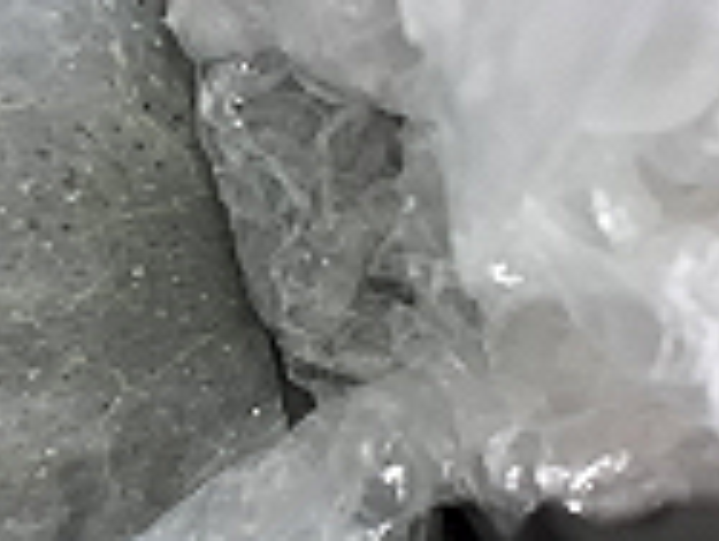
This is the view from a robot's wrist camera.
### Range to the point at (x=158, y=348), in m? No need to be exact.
0.20

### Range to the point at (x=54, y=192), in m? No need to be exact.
0.17

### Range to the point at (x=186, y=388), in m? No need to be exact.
0.21

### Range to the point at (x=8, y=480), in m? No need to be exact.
0.18

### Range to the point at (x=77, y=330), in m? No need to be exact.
0.18

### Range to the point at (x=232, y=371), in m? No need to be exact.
0.22

